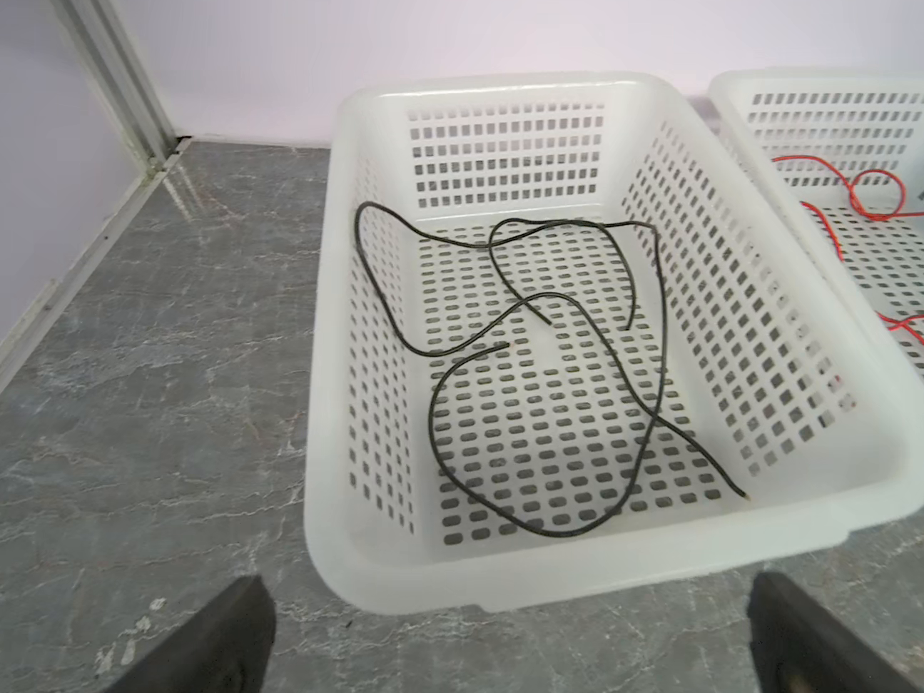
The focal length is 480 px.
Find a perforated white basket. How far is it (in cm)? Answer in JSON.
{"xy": [593, 146], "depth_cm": 42.2}
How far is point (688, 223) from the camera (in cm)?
35.2
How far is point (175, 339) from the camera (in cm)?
35.9
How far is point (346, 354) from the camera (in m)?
0.235
